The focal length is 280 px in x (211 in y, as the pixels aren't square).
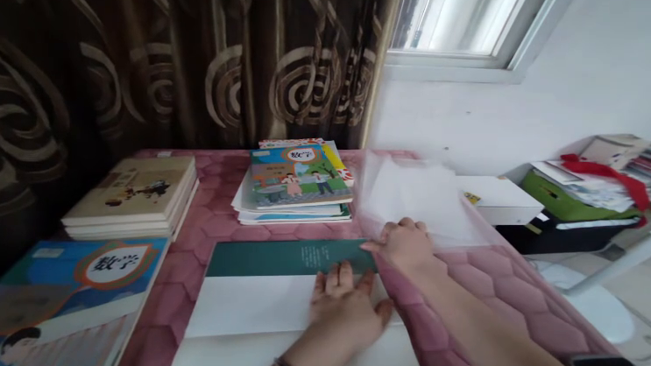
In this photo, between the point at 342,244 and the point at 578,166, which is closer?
the point at 342,244

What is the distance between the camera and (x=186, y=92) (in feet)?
2.18

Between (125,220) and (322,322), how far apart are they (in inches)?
13.54

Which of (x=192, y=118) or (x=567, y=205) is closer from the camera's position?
(x=192, y=118)

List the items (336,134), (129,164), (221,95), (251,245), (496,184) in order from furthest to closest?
1. (496,184)
2. (336,134)
3. (221,95)
4. (129,164)
5. (251,245)

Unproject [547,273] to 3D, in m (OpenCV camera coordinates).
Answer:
(0.954, 0.513, 1.301)

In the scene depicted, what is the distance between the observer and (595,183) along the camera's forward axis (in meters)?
1.17

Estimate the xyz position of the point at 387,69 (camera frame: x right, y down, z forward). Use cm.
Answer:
(19.1, -46.5, 81.9)

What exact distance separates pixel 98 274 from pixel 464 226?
60.8 cm

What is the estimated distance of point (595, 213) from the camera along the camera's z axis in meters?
1.18

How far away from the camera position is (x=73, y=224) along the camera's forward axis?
0.41 m

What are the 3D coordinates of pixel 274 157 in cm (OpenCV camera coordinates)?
(-12.5, -8.3, 66.4)

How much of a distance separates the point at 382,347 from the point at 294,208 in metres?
0.29

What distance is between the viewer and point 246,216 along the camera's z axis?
0.53 metres

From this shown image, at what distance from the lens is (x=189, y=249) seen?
0.47 m

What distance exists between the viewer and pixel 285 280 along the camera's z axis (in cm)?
43.2

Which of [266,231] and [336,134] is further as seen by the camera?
[336,134]

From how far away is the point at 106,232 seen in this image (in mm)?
426

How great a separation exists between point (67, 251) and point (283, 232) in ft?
1.08

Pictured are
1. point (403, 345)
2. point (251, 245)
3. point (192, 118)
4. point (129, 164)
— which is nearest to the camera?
point (403, 345)

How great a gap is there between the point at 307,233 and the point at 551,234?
1268 millimetres

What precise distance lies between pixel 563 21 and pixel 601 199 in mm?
890

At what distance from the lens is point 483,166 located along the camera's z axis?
1245mm
